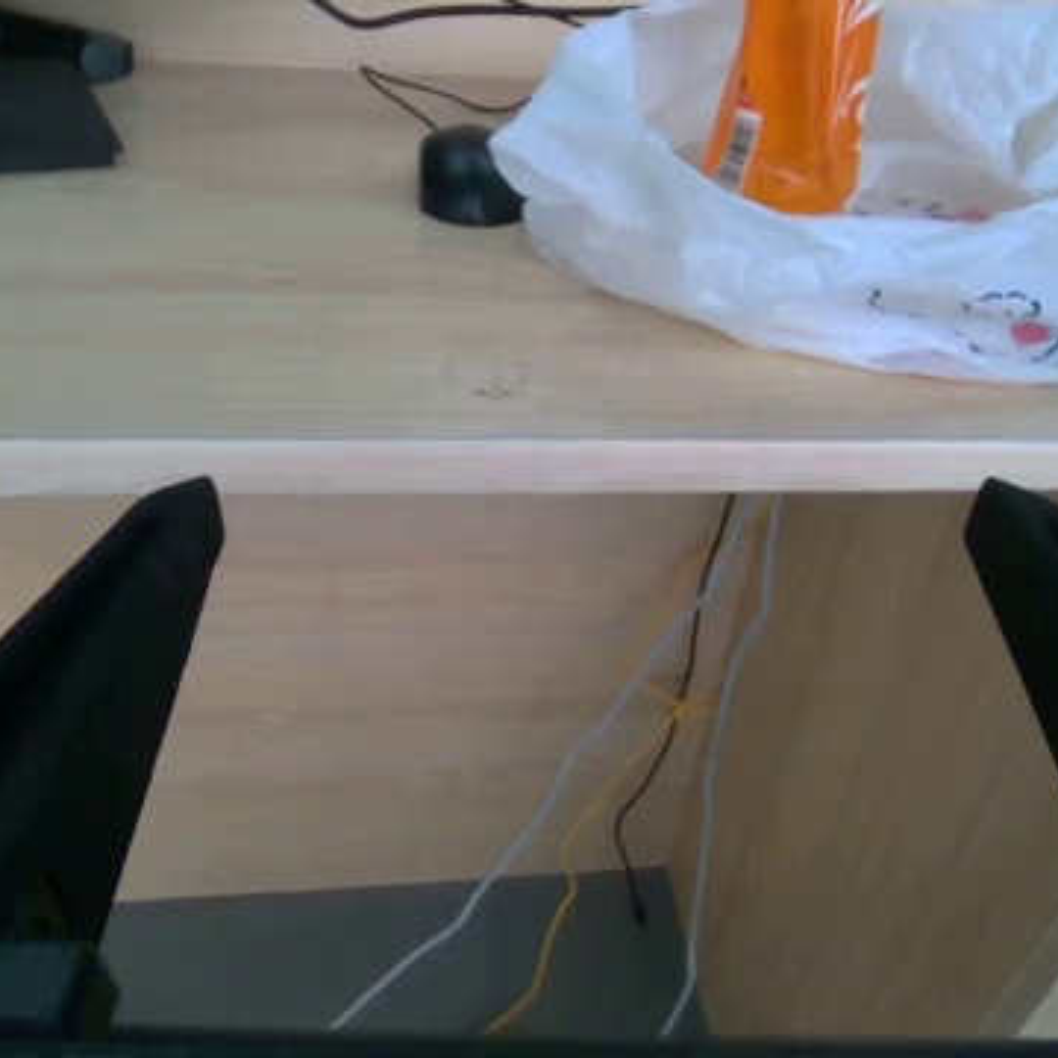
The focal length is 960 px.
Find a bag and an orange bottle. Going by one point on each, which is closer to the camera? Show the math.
Bag: at (991, 274), depth ~ 31.0 cm
Orange bottle: at (789, 119), depth ~ 39.9 cm
Comparison: 31.0 < 39.9
Closer: bag
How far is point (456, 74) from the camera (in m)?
0.648
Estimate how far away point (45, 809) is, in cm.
8.0
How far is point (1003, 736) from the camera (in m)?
0.570
